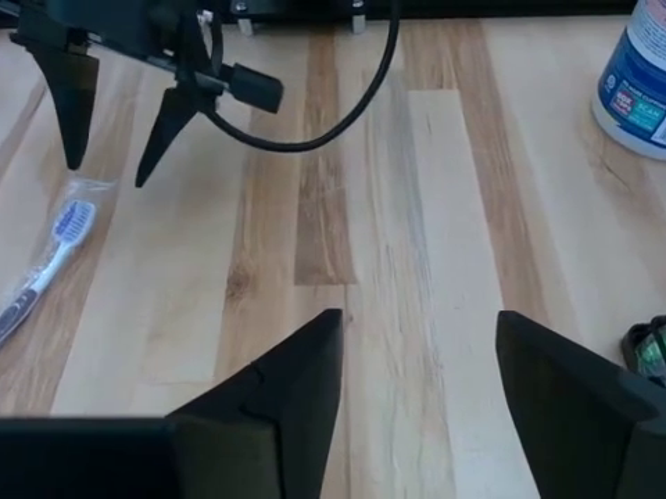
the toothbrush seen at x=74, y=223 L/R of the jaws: left
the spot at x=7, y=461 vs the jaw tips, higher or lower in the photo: lower
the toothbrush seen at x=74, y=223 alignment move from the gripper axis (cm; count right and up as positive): [-21, -3]
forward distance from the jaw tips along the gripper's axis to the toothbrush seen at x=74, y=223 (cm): 18
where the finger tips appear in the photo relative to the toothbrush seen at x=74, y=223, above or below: below
